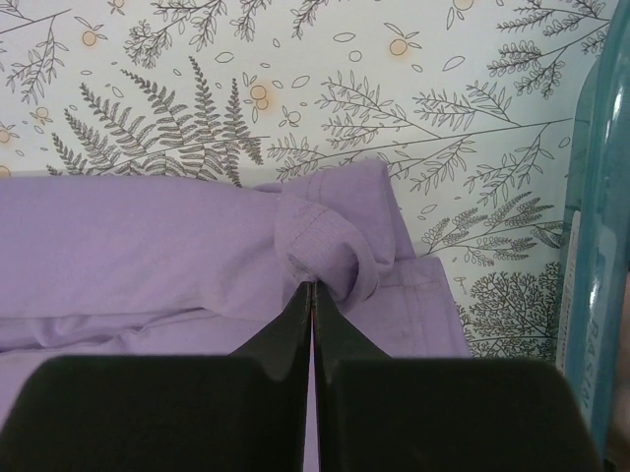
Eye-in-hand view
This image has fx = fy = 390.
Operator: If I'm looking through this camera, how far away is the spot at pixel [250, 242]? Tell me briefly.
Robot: About 19.6 centimetres.
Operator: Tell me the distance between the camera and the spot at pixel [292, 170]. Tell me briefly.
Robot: Roughly 22.1 centimetres.
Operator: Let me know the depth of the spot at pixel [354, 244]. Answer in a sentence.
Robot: I'd estimate 15.3 centimetres.
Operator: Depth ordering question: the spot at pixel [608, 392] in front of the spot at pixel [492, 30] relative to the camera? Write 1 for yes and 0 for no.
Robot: 1
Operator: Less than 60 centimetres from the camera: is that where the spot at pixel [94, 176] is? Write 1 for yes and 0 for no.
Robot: 1
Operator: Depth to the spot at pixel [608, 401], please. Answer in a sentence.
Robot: It's about 13.8 centimetres away.
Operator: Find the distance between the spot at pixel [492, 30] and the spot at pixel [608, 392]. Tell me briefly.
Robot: Roughly 16.9 centimetres in a straight line.
